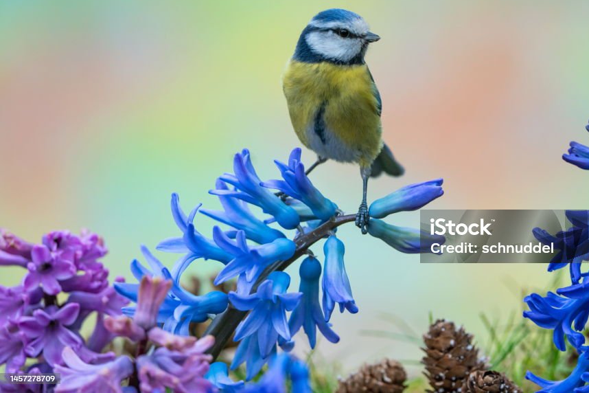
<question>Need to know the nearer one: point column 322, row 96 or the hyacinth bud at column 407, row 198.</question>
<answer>the hyacinth bud at column 407, row 198</answer>
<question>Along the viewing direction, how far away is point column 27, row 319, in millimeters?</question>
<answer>around 467 millimeters</answer>
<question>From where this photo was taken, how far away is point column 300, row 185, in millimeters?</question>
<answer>around 465 millimeters</answer>
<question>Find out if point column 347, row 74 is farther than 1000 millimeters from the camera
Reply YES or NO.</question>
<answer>NO</answer>
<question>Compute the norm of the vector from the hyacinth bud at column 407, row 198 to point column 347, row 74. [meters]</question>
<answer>around 0.207 meters</answer>
